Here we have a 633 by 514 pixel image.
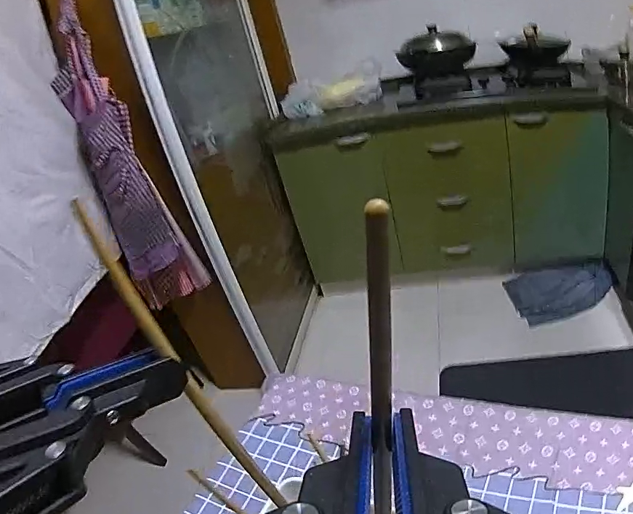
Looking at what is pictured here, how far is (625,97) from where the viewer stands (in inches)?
47.97

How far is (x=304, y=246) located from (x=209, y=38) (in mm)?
995

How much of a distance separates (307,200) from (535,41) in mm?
1084

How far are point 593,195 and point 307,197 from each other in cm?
113.8

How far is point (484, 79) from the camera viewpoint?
1.626 metres

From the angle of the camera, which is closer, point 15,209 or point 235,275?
point 15,209

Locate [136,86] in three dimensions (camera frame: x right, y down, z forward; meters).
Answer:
(-0.496, -0.473, 1.097)

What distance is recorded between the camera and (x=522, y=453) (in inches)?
16.38

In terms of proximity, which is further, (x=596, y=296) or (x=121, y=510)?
(x=596, y=296)

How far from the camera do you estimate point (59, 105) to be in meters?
1.095

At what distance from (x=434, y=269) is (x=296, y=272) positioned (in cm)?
58.4

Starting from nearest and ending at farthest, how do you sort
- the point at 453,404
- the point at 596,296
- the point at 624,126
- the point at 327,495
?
1. the point at 327,495
2. the point at 453,404
3. the point at 624,126
4. the point at 596,296

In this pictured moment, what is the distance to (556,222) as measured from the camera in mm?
1603

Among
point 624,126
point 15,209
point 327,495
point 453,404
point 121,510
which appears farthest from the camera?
point 121,510

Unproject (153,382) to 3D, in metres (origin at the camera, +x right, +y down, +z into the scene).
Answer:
(-0.068, 0.049, 0.170)

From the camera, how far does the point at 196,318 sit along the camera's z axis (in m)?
1.532

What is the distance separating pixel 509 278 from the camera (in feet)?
5.921

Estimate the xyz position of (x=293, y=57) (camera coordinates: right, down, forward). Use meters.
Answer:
(-0.129, -0.955, 1.988)

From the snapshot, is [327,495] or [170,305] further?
[170,305]

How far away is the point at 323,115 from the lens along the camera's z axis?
1.750 metres

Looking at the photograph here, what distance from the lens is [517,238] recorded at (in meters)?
1.690

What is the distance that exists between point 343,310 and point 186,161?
1.041m

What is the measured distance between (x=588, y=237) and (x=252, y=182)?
4.428 ft
